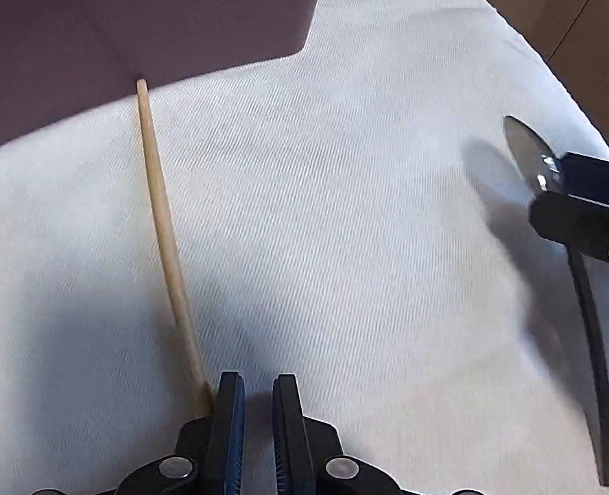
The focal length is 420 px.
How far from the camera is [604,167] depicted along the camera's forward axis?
14.4 cm

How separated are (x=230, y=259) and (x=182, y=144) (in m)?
0.053

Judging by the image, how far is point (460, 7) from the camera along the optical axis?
230 millimetres

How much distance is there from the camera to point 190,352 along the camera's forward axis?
0.126 metres

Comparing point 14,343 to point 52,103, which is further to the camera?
point 52,103

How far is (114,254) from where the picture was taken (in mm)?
135

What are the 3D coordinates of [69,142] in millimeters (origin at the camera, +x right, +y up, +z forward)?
(-95, 45, 151)

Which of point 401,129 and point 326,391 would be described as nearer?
point 326,391

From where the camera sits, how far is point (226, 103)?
0.171 meters

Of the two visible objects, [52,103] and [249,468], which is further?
[52,103]

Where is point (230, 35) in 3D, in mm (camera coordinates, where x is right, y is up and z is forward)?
(-29, 91, 162)

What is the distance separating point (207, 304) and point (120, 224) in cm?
4.4

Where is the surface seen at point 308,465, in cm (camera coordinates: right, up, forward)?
(0.2, -4.4, 7.8)

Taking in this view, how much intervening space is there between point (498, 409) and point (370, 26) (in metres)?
0.199

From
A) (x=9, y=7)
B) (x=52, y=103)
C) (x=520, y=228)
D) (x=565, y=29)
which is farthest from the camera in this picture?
(x=565, y=29)

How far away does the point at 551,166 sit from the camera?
5.99 inches

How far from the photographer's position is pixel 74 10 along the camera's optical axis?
0.368ft

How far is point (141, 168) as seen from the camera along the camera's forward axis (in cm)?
15.1

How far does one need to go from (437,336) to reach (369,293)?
0.097 ft

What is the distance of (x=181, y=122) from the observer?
0.163m

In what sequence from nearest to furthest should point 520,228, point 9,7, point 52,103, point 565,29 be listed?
1. point 9,7
2. point 52,103
3. point 520,228
4. point 565,29

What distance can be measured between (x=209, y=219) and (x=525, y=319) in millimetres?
130
